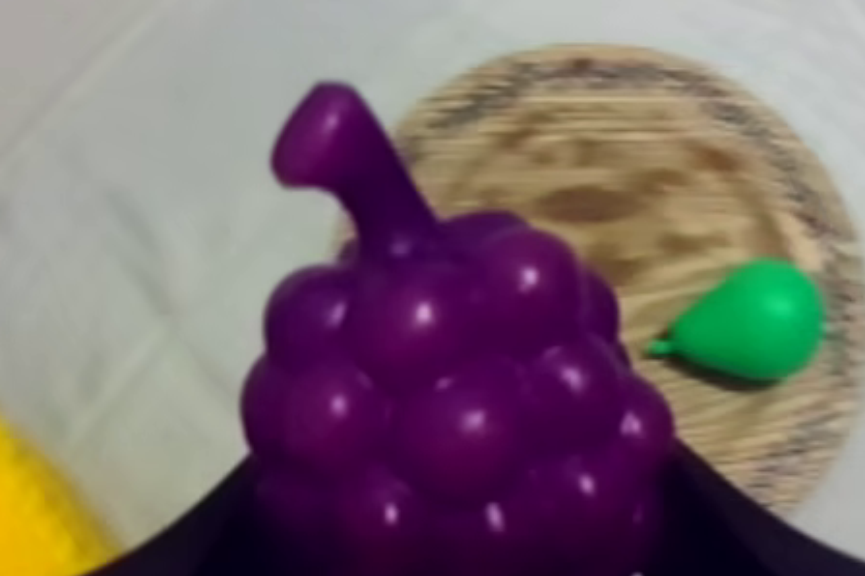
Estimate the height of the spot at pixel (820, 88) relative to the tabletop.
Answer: 0 mm.
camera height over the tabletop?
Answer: 424 mm.
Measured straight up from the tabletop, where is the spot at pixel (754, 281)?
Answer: 57 mm.
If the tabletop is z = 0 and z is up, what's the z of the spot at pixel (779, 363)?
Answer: 47 mm.
